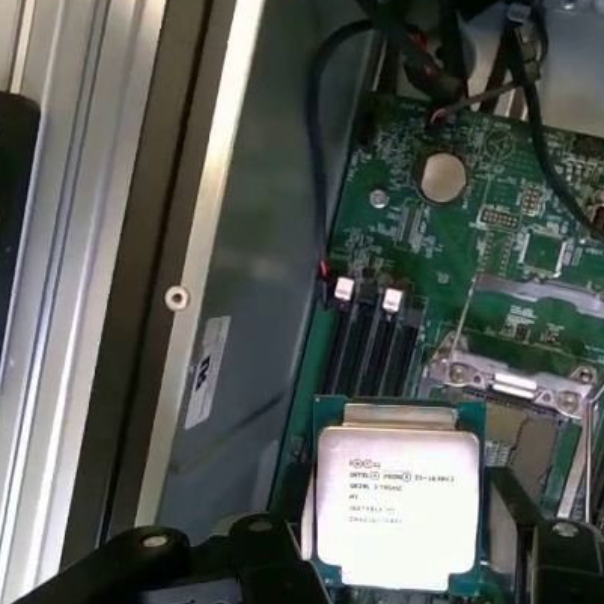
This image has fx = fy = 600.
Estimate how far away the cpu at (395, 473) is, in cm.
14.4
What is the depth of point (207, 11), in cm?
10.8
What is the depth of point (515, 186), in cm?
24.8
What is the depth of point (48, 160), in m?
0.305
